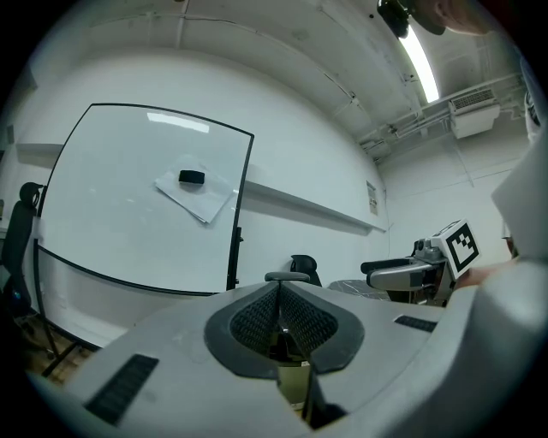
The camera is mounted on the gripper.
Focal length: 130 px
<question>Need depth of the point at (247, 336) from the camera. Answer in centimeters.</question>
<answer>6.0</answer>
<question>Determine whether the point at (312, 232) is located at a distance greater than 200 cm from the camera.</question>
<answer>no</answer>
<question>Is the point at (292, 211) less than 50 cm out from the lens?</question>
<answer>no</answer>
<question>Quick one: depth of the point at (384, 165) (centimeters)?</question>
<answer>224.8</answer>
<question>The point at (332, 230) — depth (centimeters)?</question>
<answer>137.2</answer>
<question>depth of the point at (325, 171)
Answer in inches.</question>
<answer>49.0</answer>
